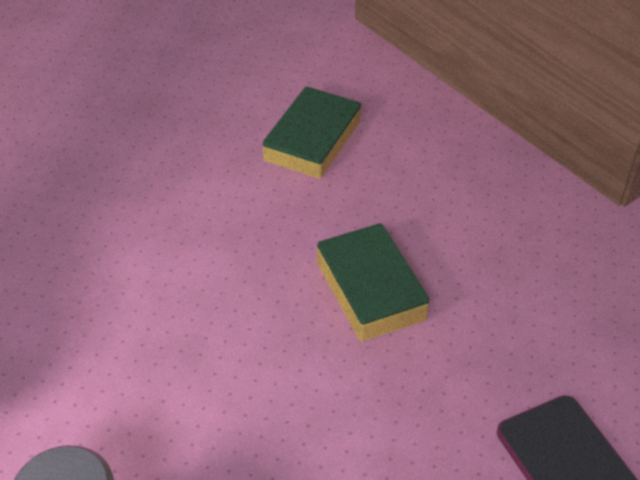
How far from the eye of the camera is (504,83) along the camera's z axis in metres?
1.038

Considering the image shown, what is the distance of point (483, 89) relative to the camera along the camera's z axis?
107.0 centimetres

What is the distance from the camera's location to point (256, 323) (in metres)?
0.886

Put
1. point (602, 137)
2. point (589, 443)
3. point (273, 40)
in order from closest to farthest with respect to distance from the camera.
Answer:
point (589, 443), point (602, 137), point (273, 40)

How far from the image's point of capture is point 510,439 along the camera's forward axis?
31.36 inches

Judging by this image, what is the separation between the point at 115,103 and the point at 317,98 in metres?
0.221

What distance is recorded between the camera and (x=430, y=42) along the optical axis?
1105 mm

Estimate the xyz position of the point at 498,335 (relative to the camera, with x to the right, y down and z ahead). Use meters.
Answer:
(0.155, 0.083, 0.877)

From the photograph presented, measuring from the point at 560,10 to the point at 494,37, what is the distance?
101 millimetres

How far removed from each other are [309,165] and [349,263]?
14.9 centimetres

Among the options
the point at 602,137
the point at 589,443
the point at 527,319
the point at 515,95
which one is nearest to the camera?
the point at 589,443

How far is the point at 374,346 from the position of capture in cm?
86.9

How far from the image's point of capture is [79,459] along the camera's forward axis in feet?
2.144

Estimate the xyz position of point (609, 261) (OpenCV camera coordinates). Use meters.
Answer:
(0.269, 0.020, 0.937)

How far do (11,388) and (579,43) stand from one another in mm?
588

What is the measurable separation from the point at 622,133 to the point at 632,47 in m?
0.090

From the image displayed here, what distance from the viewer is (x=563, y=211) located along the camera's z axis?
0.981 m

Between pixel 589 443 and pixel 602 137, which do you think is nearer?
pixel 589 443

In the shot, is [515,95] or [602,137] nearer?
[602,137]

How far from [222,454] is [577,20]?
498 mm

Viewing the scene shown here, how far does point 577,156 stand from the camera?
1001mm

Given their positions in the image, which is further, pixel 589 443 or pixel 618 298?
pixel 618 298

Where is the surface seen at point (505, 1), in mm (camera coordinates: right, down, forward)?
(181, -232, 981)
